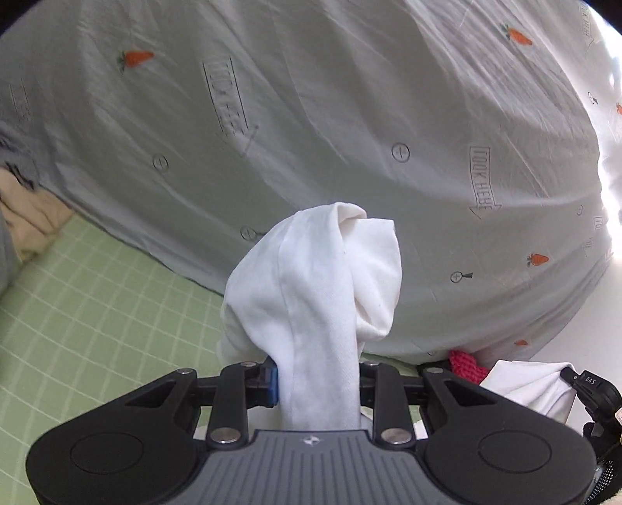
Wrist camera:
Operator: Depth-wise, the green checked mat seen at column 97, row 311 or the surface at column 393, row 485: which comes first?
Robot: The surface at column 393, row 485.
Operator: Checking: how far is the surface at column 93, row 262 from my camera right now?
Robot: Approximately 370 mm.
